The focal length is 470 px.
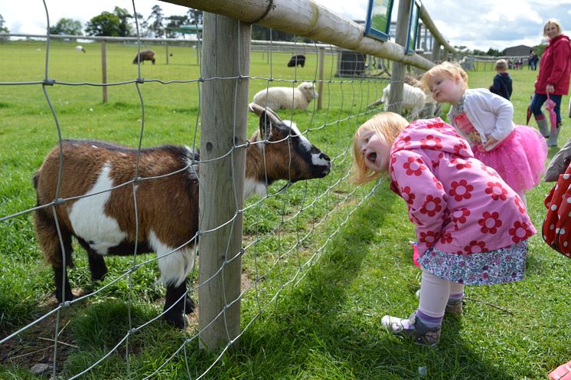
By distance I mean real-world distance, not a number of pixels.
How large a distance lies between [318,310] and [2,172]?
13.3ft

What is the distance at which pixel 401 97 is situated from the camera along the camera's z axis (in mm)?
4949

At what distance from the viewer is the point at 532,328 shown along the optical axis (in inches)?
108

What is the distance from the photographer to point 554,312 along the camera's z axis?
290cm

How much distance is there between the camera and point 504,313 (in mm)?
2900

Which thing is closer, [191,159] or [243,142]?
[243,142]

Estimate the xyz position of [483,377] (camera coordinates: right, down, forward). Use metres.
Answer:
(0.99, 0.94, 2.34)

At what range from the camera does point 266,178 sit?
2865mm

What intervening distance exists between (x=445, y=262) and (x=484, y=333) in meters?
0.63

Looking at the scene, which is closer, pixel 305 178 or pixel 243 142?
pixel 243 142

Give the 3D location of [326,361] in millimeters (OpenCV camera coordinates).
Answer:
(209, 872, 2375)

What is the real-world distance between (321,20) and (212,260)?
132 centimetres

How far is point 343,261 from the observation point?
3434 millimetres

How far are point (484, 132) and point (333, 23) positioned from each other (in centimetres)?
167

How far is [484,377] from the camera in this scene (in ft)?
7.66

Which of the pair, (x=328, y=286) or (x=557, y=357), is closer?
(x=557, y=357)

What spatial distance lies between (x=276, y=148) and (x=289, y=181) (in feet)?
0.87

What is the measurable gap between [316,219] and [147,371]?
8.07 feet

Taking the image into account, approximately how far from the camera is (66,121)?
9125 millimetres

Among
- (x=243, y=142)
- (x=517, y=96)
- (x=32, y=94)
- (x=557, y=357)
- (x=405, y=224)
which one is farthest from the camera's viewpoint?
(x=517, y=96)

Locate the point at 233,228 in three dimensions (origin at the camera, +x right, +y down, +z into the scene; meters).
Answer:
(-0.24, 0.18, 2.13)

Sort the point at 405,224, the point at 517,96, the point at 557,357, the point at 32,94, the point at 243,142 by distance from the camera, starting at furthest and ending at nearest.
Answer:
the point at 517,96
the point at 32,94
the point at 405,224
the point at 557,357
the point at 243,142

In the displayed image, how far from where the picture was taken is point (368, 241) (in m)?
3.91
